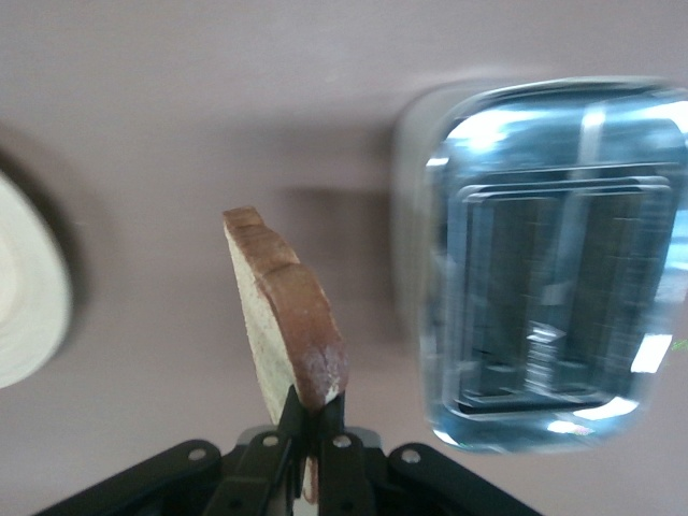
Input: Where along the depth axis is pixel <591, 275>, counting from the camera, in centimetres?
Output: 28 centimetres
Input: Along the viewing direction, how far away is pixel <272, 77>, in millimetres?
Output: 371 millimetres
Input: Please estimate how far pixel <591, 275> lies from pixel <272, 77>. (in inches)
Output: 12 inches
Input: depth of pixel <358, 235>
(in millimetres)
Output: 427 millimetres
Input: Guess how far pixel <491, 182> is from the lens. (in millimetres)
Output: 225 millimetres
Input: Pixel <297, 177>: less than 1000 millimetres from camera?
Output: yes
